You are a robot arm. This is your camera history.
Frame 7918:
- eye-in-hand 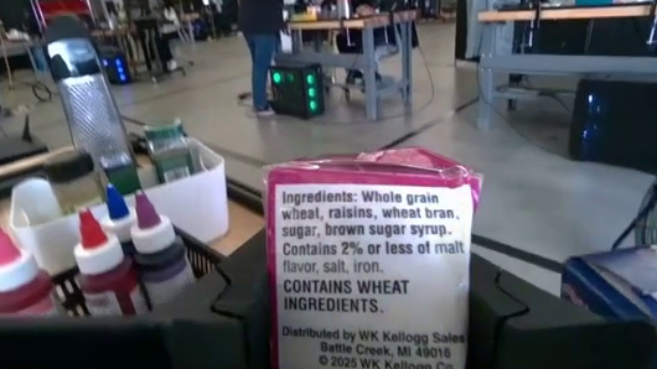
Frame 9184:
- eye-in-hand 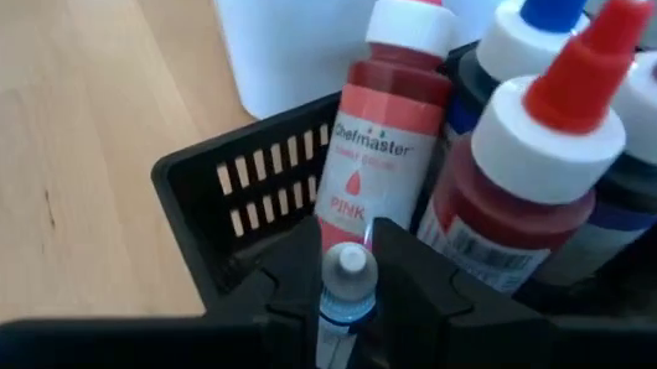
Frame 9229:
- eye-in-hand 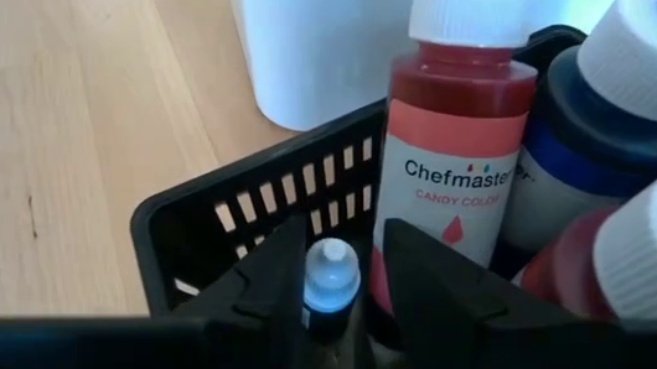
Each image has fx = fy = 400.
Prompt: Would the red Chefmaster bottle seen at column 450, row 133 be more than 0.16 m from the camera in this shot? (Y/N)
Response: N

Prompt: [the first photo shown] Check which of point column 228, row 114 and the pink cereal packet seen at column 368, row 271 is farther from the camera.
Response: I'd go with point column 228, row 114.

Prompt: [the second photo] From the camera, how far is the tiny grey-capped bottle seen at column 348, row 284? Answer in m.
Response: Looks like 0.09 m.

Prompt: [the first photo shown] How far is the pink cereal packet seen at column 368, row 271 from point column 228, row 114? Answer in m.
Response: Roughly 4.20 m.

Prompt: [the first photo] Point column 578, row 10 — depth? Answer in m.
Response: 2.45 m from the camera.

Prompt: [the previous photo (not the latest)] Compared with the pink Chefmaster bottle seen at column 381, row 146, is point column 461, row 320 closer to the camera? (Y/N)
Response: Y

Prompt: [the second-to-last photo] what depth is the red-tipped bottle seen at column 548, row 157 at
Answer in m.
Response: About 0.08 m.

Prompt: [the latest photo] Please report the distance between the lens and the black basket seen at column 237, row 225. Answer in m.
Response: 0.12 m.

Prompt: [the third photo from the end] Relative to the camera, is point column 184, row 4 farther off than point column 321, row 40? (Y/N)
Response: Y

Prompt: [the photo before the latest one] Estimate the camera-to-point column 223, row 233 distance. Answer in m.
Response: It's roughly 0.15 m from the lens.

